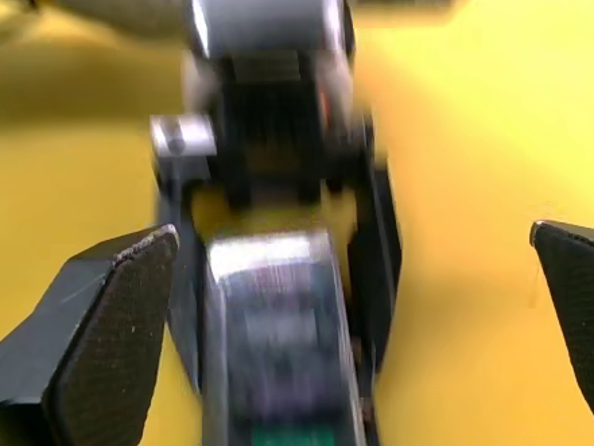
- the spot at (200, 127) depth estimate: 17.8 centimeters.
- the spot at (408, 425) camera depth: 15.8 centimeters.
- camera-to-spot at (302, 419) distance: 13.0 centimeters.
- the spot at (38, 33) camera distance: 27.3 centimeters.
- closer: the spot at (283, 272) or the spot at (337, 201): The spot at (283, 272).
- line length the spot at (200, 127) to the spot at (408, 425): 11.5 centimeters.
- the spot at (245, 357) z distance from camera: 13.6 centimeters.
